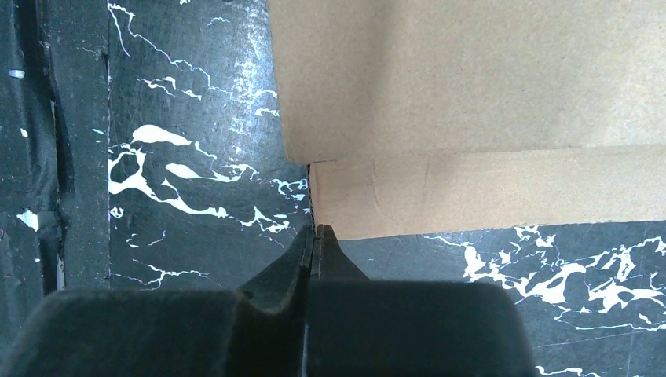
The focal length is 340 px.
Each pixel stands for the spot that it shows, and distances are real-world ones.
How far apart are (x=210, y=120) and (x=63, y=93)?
71 millimetres

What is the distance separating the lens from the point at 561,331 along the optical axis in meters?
0.200

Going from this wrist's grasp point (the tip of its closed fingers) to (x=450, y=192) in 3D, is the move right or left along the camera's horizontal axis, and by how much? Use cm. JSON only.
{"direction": "right", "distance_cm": 6.4}

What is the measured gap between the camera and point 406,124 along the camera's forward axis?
0.302ft

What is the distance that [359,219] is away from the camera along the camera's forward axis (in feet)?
0.554

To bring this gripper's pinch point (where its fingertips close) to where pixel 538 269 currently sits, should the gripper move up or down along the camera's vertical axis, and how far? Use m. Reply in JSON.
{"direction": "down", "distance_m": 0.024}

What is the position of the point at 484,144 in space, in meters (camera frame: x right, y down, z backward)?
(0.042, -0.013, -0.094)

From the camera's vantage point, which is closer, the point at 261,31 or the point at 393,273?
the point at 261,31

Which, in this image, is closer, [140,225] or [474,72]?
[474,72]

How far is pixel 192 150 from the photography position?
159 millimetres

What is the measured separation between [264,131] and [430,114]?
0.086 m

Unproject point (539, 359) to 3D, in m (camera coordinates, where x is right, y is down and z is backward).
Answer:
(0.127, 0.103, -0.208)

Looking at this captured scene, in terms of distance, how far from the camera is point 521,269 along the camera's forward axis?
18.3 cm

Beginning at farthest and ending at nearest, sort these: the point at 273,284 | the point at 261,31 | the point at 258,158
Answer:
1. the point at 258,158
2. the point at 261,31
3. the point at 273,284

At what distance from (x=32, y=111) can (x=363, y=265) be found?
0.176 m

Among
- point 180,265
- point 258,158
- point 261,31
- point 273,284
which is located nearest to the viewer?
point 273,284

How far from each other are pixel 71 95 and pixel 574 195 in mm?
244

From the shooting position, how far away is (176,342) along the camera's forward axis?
0.030 meters

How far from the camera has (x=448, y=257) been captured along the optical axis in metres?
0.180

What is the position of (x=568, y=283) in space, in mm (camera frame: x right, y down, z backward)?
(130, 51, -187)

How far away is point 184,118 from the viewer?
0.153m

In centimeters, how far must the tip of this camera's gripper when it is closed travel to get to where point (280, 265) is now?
5.5

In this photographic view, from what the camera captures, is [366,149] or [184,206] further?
[184,206]

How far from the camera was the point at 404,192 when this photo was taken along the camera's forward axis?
0.164m

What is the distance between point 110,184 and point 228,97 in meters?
0.075

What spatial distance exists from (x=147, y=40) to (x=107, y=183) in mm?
78

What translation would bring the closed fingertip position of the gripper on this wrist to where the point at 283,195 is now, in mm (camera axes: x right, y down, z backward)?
(-17, -16, -18)
